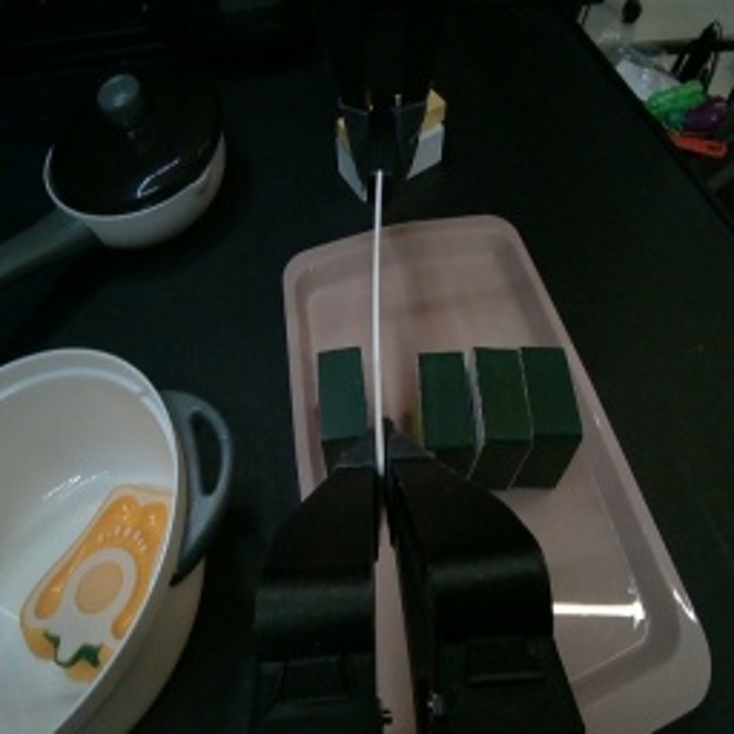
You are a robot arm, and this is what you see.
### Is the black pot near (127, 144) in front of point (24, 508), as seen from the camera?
No

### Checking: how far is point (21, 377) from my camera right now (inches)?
In camera coordinates, point (21, 377) has a depth of 8.5 inches.

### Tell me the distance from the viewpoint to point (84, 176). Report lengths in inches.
In this image, the depth of point (84, 176) is roughly 12.0 inches.

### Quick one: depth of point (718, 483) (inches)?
Point (718, 483) lies at roughly 9.2 inches from the camera.

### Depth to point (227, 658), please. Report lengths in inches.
In camera coordinates, point (227, 658) has a depth of 8.2 inches.

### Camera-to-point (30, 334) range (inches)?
The depth at point (30, 334) is 12.0 inches.

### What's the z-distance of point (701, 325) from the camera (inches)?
From the viewpoint of this photo, point (701, 325) is 11.1 inches away.

